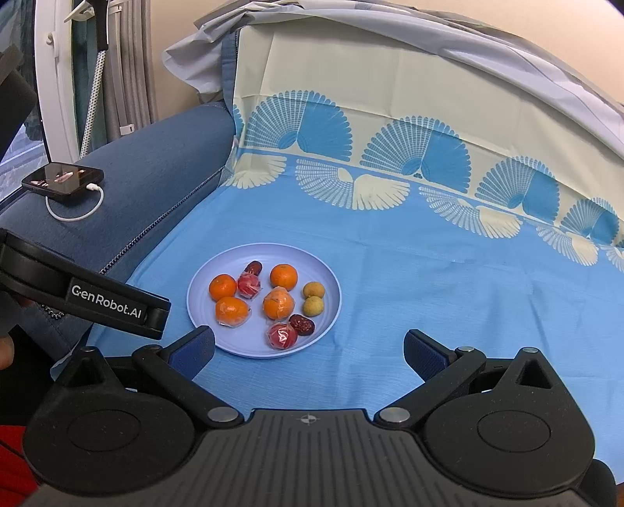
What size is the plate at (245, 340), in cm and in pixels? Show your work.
Actual size ≈ 19.8 cm
Edge pixels: (187, 300), (341, 300)
Apparent size = 341 − 187 = 154 px
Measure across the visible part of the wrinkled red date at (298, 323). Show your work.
Actual size ≈ 3.3 cm
Edge pixels: (289, 319), (313, 331)
Apparent size = √((313 − 289)² + (331 − 319)²) = 27 px
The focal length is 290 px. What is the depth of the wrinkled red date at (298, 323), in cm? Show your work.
Depth = focal length × actual size ÷ apparent size = 290 × 3.3 ÷ 27 = 35.4 cm
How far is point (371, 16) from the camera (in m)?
0.477
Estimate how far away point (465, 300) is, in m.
0.402
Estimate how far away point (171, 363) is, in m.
0.093
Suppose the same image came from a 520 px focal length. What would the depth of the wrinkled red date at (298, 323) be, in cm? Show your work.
Depth = focal length × actual size ÷ apparent size = 520 × 3.3 ÷ 27 = 63.6 cm
